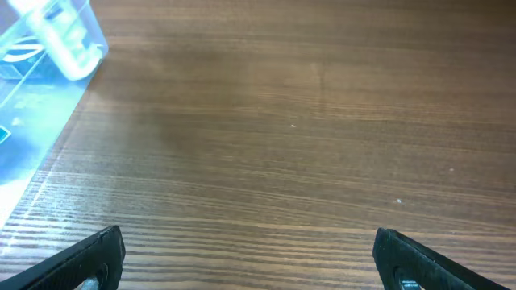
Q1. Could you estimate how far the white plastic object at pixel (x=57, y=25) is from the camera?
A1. 258 mm

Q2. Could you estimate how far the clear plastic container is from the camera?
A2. 251 mm

